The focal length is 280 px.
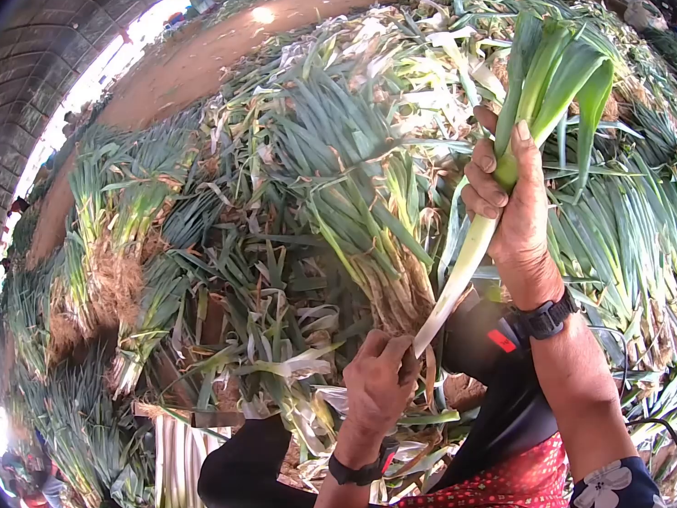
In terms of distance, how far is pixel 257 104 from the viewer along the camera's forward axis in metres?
1.137

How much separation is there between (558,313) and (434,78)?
0.922m

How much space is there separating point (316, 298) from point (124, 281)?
2.858ft

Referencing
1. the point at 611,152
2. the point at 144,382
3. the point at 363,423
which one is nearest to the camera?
the point at 363,423

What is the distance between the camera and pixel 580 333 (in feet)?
0.639

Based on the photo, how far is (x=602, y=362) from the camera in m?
0.181

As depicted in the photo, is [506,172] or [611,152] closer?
[506,172]

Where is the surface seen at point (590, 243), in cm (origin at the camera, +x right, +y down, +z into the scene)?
(74.2, -3.9, 57.9)

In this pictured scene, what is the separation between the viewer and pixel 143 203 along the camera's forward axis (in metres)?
1.093

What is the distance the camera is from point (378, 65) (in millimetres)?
805

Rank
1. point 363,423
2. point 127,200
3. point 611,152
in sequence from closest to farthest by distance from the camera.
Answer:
1. point 363,423
2. point 611,152
3. point 127,200

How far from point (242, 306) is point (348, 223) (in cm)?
45.2

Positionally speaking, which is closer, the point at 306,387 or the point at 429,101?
the point at 306,387

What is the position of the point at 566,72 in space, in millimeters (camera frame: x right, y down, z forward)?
(188, -159, 138)

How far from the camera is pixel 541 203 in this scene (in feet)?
0.606

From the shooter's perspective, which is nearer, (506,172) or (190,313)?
(506,172)

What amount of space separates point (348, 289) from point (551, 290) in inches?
26.37

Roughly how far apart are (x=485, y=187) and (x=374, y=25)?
984 millimetres

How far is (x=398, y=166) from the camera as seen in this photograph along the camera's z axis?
0.810 metres

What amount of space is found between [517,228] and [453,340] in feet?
1.586

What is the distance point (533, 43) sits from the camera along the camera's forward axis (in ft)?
0.547

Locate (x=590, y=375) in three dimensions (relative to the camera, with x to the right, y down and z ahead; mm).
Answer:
(261, 127, 181)

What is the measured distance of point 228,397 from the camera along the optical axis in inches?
32.97
